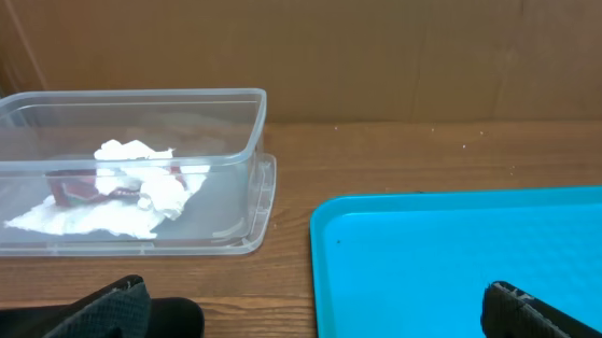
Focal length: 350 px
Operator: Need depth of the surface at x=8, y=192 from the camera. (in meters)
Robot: Approximately 0.318 metres.
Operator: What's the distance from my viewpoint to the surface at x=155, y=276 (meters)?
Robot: The surface at x=155, y=276 sits about 0.320 metres away.
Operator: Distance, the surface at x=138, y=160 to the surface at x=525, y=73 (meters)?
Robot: Approximately 0.593 metres.
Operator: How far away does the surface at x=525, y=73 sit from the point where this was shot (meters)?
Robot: The depth is 0.562 metres.
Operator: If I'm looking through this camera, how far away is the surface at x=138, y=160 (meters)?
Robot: I'd say 0.295 metres.
